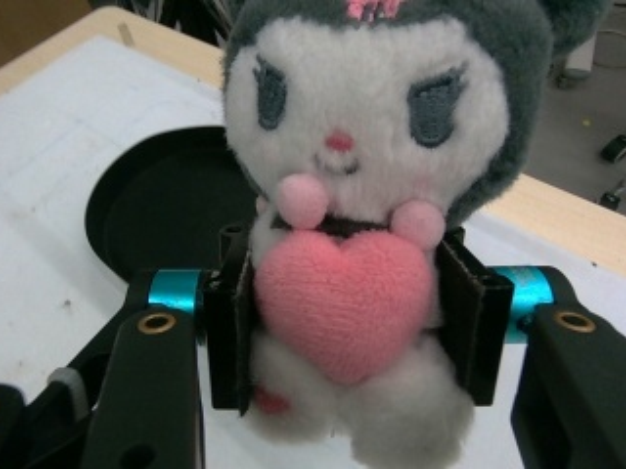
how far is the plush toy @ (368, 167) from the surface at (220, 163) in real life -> 318 millimetres.
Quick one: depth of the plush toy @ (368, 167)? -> 78 millimetres.
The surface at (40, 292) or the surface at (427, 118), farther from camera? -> The surface at (40, 292).
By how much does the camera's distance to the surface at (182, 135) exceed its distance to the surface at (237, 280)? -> 290 millimetres.
